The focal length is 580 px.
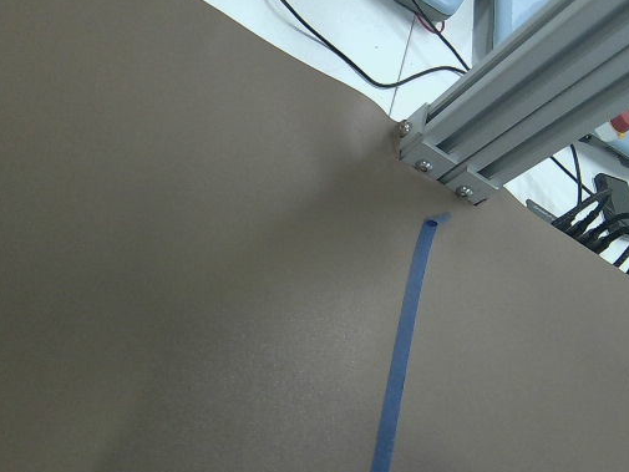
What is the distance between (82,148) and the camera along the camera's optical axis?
259 mm

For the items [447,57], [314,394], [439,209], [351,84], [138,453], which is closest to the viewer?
[138,453]

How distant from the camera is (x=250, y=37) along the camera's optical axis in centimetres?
33.6

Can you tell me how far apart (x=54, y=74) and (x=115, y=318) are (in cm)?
11.8

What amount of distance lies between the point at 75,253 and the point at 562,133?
0.25m

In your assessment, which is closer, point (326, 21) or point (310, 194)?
point (310, 194)

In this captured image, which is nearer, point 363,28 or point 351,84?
point 351,84

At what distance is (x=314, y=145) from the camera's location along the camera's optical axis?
1.075 feet

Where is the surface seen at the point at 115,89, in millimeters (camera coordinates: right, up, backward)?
(-96, 71, -279)

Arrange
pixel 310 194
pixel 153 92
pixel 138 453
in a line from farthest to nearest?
pixel 310 194, pixel 153 92, pixel 138 453

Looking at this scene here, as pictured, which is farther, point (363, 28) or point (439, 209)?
point (363, 28)

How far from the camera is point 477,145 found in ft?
1.07

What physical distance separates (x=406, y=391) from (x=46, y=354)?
16.9cm

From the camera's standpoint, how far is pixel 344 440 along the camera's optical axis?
0.870ft

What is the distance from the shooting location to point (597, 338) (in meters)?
0.39

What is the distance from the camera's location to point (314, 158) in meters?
0.32

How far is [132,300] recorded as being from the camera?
0.24 meters

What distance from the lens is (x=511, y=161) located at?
334 mm

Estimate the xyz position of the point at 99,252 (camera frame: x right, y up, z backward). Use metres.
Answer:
(-0.091, -0.007, -0.245)

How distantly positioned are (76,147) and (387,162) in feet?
0.58

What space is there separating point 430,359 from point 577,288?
150 millimetres

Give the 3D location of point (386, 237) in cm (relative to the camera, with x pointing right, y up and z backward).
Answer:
(4.1, -0.1, -32.7)

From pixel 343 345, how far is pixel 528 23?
0.18m
